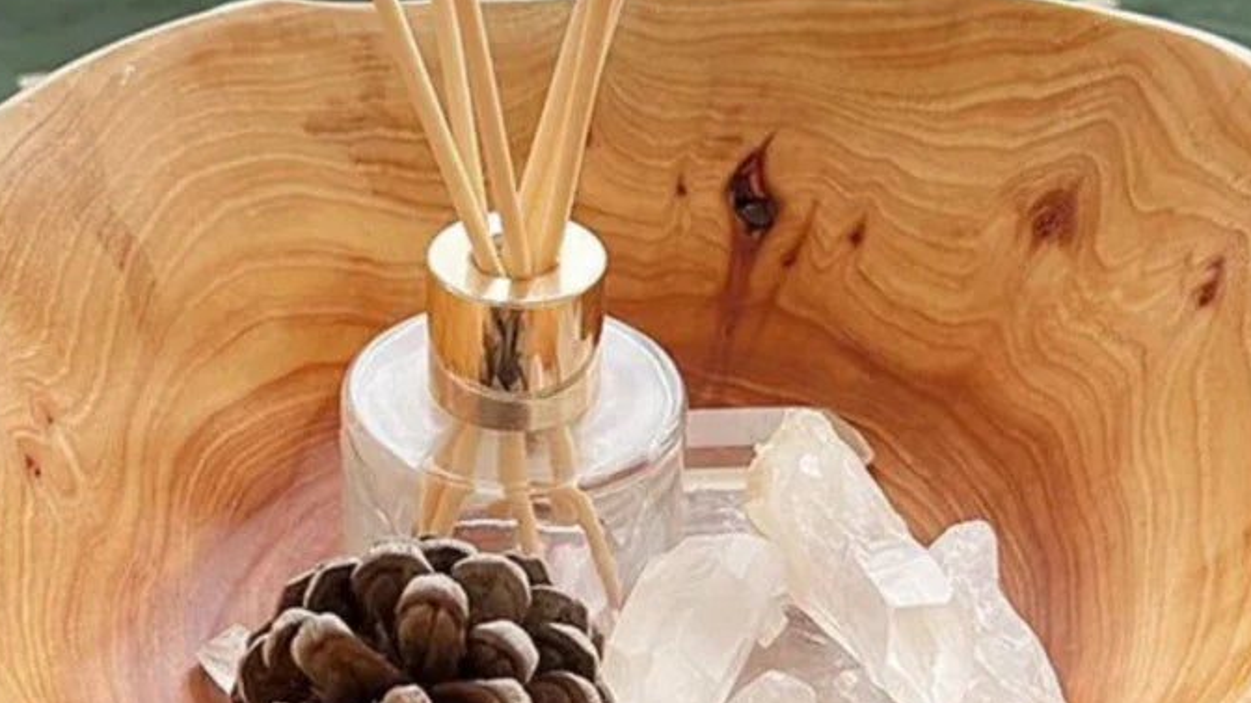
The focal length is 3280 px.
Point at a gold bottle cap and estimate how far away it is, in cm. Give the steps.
Position in the image: (514, 333)
Opposite edges: (497, 430), (568, 225)
Size in the image = √((568 − 497)² + (430 − 225)²) = 217 px
Real size ≈ 3.8 cm
Distance from the camera = focal length × real size ÷ size in the image = 3280 × 3.8 ÷ 217 = 57.4 cm
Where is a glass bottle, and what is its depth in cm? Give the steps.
Position in the image: (520, 421)
Opposite edges: (367, 346), (680, 506)
Size in the image = √((680 − 367)² + (506 − 346)²) = 352 px
Real size ≈ 6.3 cm
Distance from the camera = focal length × real size ÷ size in the image = 3280 × 6.3 ÷ 352 = 58.7 cm
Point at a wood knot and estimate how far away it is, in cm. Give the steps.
Position in the image: (753, 194)
Opposite edges: (753, 149), (754, 238)
Size in the image = √((754 − 753)² + (238 − 149)²) = 89 px
Real size ≈ 1.8 cm
Distance from the camera = focal length × real size ÷ size in the image = 3280 × 1.8 ÷ 89 = 66.3 cm
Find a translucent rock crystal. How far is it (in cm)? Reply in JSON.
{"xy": [859, 566], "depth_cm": 56.5}
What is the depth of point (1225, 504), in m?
0.564
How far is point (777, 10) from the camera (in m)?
0.651
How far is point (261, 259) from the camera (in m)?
0.643
